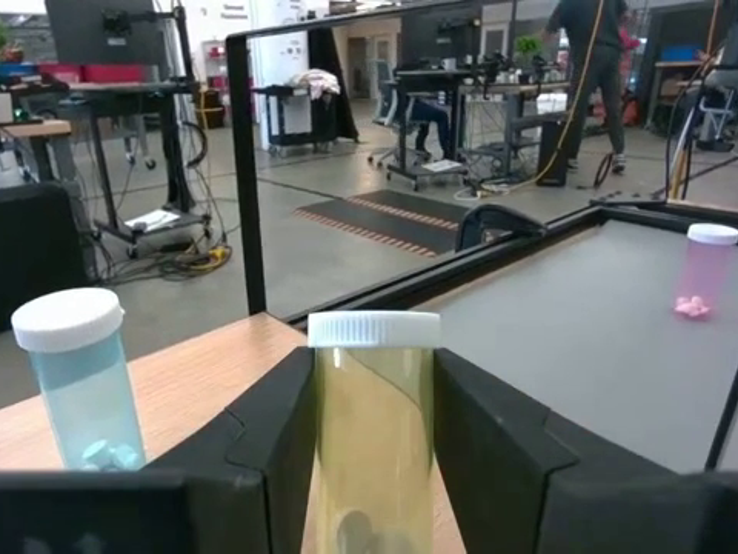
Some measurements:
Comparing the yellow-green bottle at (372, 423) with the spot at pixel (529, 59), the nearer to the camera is the yellow-green bottle at (372, 423).
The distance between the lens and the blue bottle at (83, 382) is 13 centimetres.
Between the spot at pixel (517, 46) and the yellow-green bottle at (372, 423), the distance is 435 centimetres.
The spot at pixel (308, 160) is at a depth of 508 centimetres.
